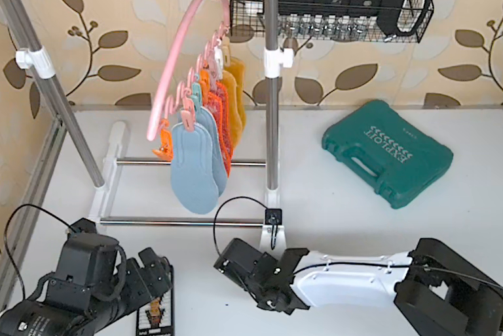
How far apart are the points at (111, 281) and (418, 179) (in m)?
0.701
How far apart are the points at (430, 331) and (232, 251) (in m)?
0.317
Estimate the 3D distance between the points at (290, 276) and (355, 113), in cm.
59.2
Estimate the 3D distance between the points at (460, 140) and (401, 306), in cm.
81.1
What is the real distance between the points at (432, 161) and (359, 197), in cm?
18.6
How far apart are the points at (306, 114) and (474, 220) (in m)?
0.462
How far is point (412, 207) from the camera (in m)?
1.041
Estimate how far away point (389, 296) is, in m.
0.536
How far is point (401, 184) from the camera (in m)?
1.030
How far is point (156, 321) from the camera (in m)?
0.873
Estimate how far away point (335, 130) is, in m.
1.124
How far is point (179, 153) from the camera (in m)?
0.768
